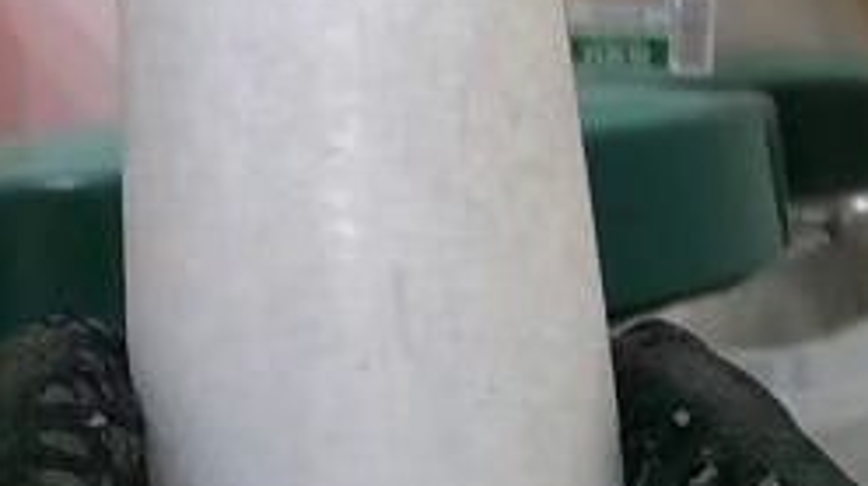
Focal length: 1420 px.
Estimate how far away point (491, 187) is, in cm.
8.2
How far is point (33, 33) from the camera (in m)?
0.77
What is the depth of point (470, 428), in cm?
7.8
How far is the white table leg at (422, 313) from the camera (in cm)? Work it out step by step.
Real size ≈ 2.8 cm
Edges: (132, 332), (600, 302)
Size in pixels = √((600 - 132)² + (332 - 302)²) = 469 px
Depth = focal length · real size / size in pixels = 1420 · 2.8 / 469 = 8.5 cm
